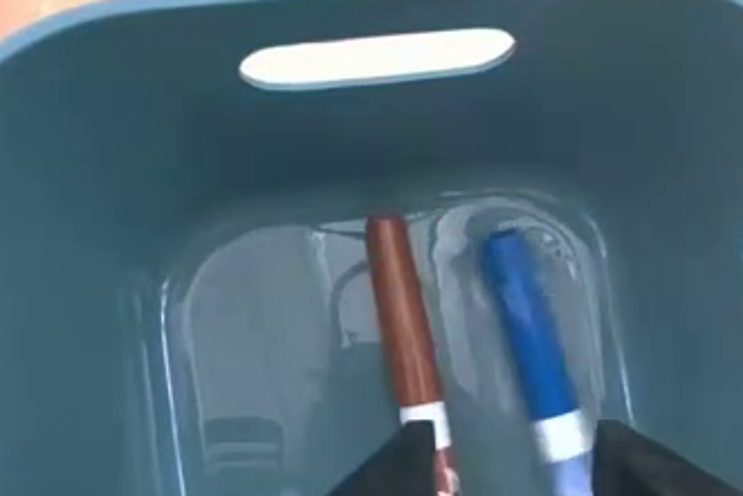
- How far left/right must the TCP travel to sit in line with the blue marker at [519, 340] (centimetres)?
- 1.0 centimeters right.
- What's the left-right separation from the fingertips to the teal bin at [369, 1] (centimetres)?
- 1.9 centimeters left.
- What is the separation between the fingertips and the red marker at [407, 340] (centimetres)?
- Approximately 6.1 centimeters.
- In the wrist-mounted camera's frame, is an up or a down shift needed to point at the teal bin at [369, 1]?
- Up.
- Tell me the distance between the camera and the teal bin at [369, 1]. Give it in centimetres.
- Approximately 10.4 centimeters.
